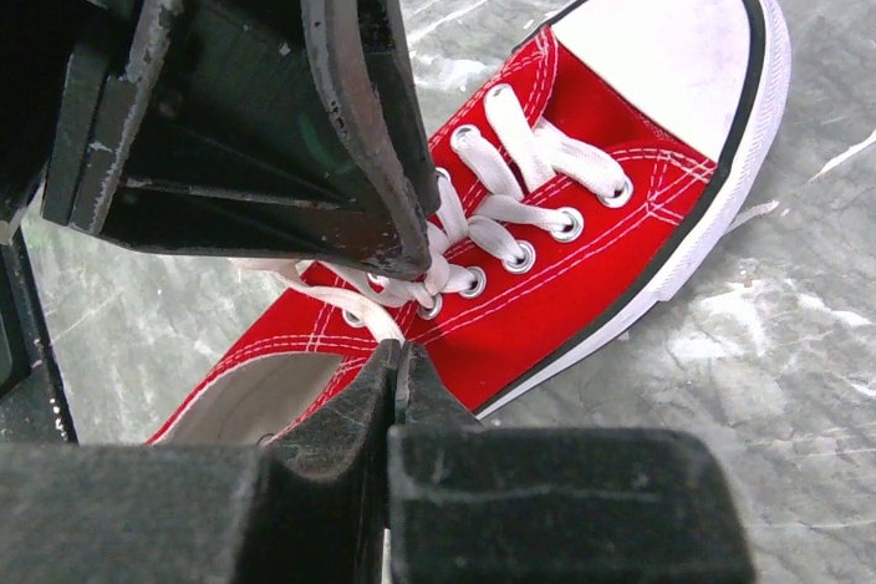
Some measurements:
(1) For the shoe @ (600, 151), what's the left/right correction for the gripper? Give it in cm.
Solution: 5.4 cm to the right.
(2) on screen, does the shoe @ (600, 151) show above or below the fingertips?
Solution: In the image, the shoe @ (600, 151) is above the fingertips.
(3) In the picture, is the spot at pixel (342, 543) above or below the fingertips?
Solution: In the picture, the spot at pixel (342, 543) is below the fingertips.
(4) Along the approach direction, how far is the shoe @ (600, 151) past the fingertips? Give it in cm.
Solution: Estimated 4.3 cm.
